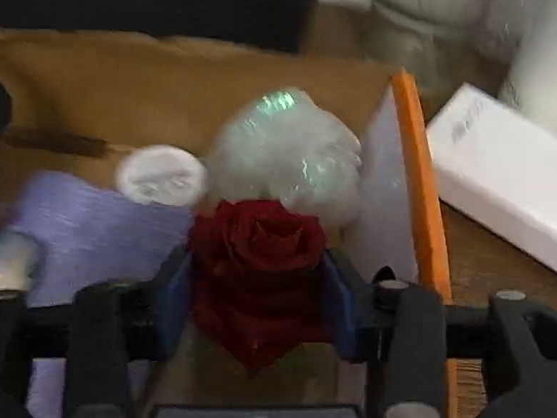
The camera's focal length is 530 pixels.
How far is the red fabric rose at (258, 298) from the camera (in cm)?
13.4
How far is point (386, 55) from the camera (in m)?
0.312
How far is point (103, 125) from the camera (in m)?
0.250
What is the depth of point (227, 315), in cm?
12.4
